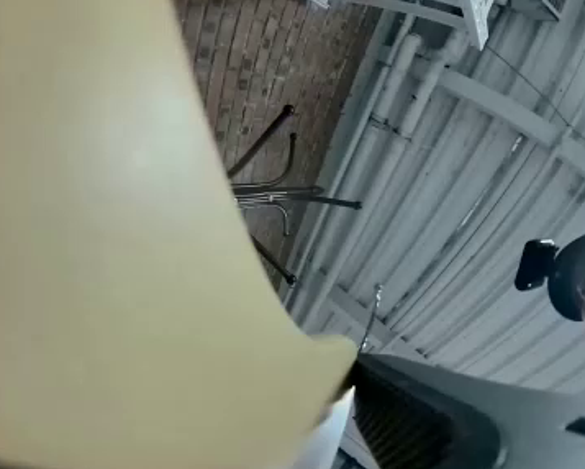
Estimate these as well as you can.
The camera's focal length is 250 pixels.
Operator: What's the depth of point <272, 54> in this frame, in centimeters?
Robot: 87.0 cm.
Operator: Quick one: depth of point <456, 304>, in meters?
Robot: 1.598 m.
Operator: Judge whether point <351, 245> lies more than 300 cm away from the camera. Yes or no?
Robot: No.
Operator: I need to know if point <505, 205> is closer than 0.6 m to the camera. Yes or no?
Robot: No.
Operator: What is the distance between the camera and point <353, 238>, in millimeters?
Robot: 1655 mm.
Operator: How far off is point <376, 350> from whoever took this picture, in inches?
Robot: 83.8 in.
